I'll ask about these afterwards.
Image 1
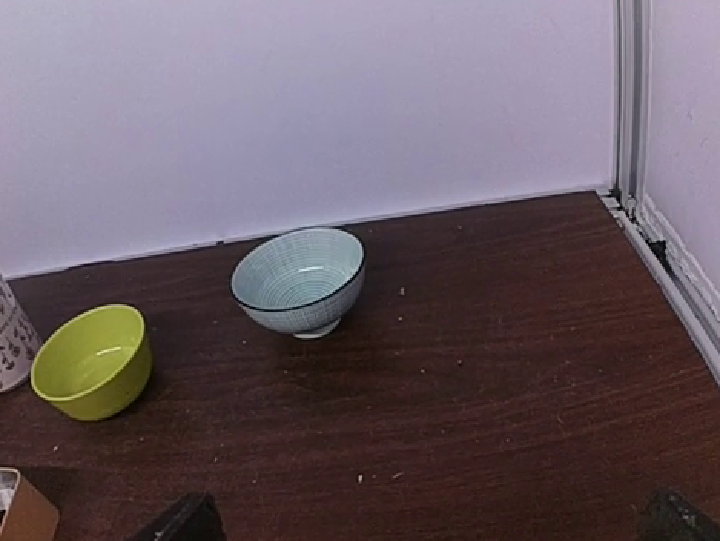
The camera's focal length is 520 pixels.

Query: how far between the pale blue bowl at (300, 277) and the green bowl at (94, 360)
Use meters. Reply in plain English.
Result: Taking depth into account, the pale blue bowl at (300, 277) and the green bowl at (94, 360) are 0.210 m apart.
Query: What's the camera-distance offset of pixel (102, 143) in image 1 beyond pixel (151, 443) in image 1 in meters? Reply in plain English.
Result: From the camera, pixel (102, 143) in image 1 is more distant than pixel (151, 443) in image 1 by 0.188 m.
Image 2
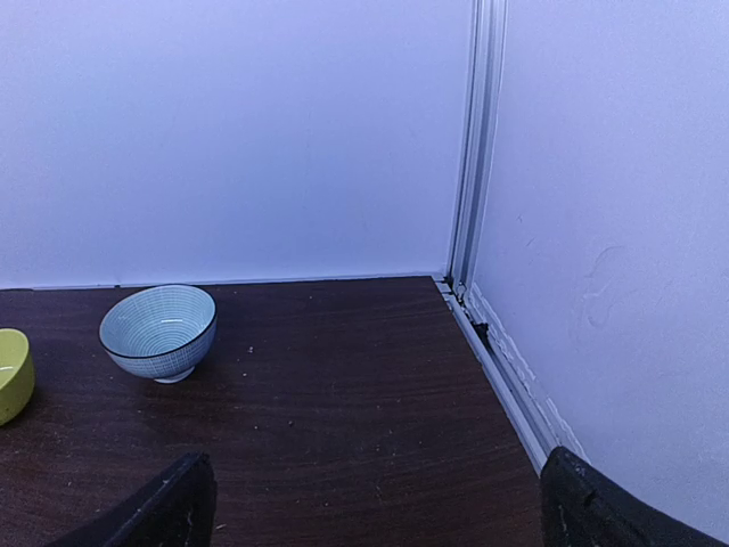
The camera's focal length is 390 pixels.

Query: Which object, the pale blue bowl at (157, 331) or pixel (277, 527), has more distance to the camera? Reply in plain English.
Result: Of the pale blue bowl at (157, 331) and pixel (277, 527), the one with the larger depth is the pale blue bowl at (157, 331).
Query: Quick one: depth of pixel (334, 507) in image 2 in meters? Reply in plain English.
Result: Relative to the camera, pixel (334, 507) in image 2 sits at a depth of 0.222 m.
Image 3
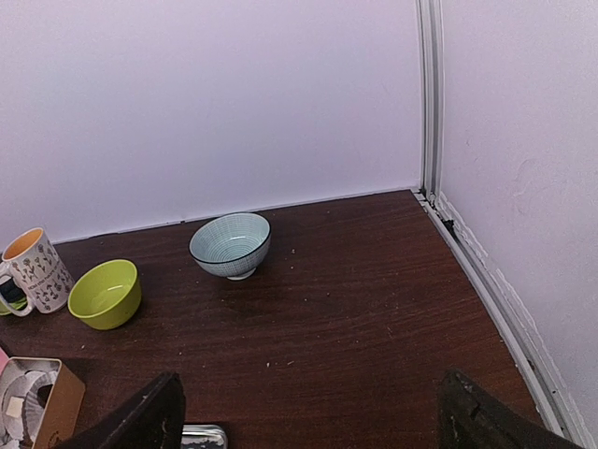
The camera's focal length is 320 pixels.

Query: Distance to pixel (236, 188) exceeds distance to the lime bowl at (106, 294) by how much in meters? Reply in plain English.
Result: Compared with the lime bowl at (106, 294), pixel (236, 188) is farther from the lens by 0.170 m.
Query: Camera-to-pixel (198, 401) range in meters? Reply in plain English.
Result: The camera is separated from pixel (198, 401) by 0.270 m.
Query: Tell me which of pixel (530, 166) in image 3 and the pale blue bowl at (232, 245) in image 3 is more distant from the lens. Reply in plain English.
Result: Comparing the pale blue bowl at (232, 245) in image 3 and pixel (530, 166) in image 3, the more distant object is the pale blue bowl at (232, 245) in image 3.
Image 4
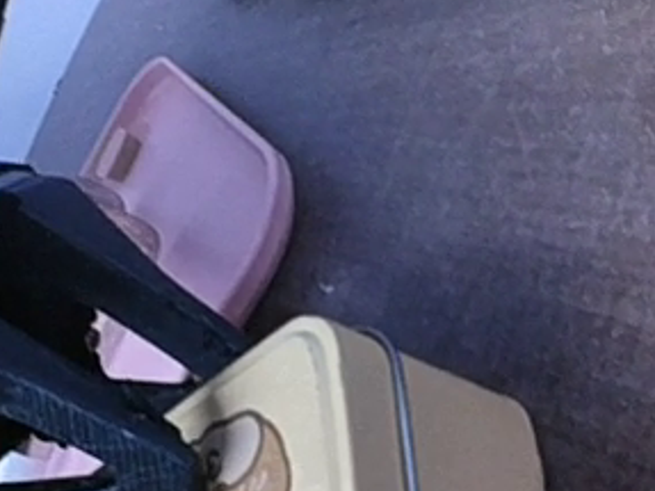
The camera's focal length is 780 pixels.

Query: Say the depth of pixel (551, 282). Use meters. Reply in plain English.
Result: The distance from the camera to pixel (551, 282) is 0.154 m.
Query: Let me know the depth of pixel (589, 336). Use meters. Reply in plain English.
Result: Pixel (589, 336) sits 0.141 m from the camera.
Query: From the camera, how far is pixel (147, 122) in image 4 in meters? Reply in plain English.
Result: Relative to the camera, pixel (147, 122) in image 4 sits at a depth of 0.394 m.
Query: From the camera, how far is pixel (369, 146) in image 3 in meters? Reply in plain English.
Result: The distance between the lens and pixel (369, 146) in image 3 is 0.539 m.
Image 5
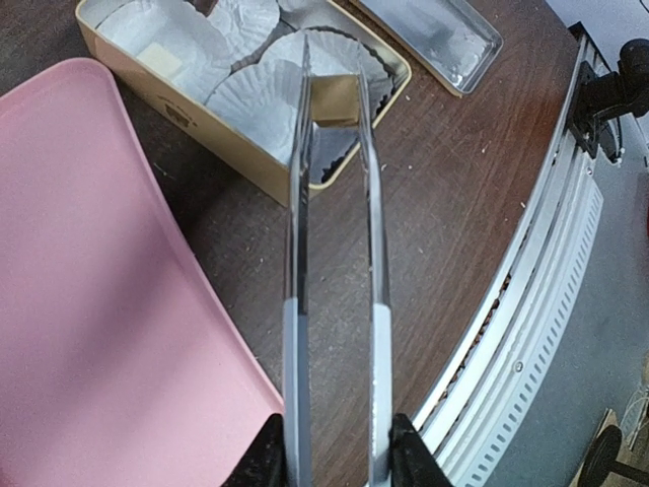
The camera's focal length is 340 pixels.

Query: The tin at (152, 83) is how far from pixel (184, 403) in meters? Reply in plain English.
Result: As the crow flies, pixel (184, 403) to the tin at (152, 83) is 0.183 m.
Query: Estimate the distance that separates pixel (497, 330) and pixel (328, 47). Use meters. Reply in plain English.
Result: The distance separating pixel (497, 330) and pixel (328, 47) is roughly 0.267 m.
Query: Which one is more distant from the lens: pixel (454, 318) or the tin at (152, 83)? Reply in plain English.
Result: In this photo, of pixel (454, 318) and the tin at (152, 83), the more distant one is pixel (454, 318).
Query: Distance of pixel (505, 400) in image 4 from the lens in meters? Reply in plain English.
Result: The z-distance from the camera to pixel (505, 400) in image 4 is 0.138 m.
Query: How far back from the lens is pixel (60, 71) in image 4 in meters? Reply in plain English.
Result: The camera's distance to pixel (60, 71) in image 4 comes out to 0.718 m.
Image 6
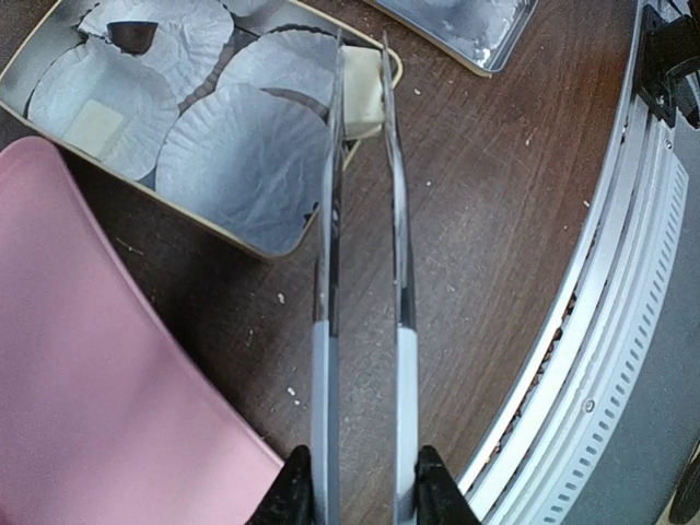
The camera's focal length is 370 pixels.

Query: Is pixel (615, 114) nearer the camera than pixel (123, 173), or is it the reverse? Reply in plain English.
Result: In this photo, of pixel (615, 114) and pixel (123, 173), the one closer to the camera is pixel (123, 173).
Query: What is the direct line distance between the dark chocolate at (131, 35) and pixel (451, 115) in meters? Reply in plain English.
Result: As the crow flies, the dark chocolate at (131, 35) to pixel (451, 115) is 0.197 m.
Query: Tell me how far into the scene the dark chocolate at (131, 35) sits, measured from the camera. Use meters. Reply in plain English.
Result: In camera coordinates, the dark chocolate at (131, 35) has a depth of 0.145 m.
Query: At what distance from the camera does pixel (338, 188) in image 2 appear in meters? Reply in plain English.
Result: Looking through the camera, pixel (338, 188) in image 2 is about 0.471 m away.
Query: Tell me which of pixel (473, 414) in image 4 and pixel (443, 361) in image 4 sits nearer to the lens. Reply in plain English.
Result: Of pixel (473, 414) in image 4 and pixel (443, 361) in image 4, the camera is closer to pixel (473, 414) in image 4.
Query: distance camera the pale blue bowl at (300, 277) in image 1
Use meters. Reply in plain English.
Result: The pale blue bowl at (300, 277) in image 1 lies at roughly 0.457 m from the camera.
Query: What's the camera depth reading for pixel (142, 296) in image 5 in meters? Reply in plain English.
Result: The camera's distance to pixel (142, 296) in image 5 comes out to 0.175 m.
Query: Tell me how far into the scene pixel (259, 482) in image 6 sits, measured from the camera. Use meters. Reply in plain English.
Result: Pixel (259, 482) in image 6 has a depth from the camera of 0.180 m.
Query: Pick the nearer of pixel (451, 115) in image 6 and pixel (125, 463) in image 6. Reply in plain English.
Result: Comparing pixel (451, 115) in image 6 and pixel (125, 463) in image 6, the smaller distance from the camera belongs to pixel (125, 463) in image 6.
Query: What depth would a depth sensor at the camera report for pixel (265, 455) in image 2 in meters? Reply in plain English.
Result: Measured from the camera, pixel (265, 455) in image 2 is 0.256 m away.
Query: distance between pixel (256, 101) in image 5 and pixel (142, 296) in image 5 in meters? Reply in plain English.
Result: A string stretched from pixel (256, 101) in image 5 to pixel (142, 296) in image 5 would measure 0.138 m.
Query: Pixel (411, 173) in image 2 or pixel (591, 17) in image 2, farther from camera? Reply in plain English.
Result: Of pixel (411, 173) in image 2 and pixel (591, 17) in image 2, the one sitting further away is pixel (411, 173) in image 2.
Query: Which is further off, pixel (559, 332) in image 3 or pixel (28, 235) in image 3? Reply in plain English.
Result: Of pixel (559, 332) in image 3 and pixel (28, 235) in image 3, the camera is farther from pixel (28, 235) in image 3.
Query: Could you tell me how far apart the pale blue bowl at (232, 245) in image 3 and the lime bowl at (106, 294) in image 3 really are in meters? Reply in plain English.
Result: The estimated distance from the lime bowl at (106, 294) in image 3 to the pale blue bowl at (232, 245) in image 3 is 0.209 m.
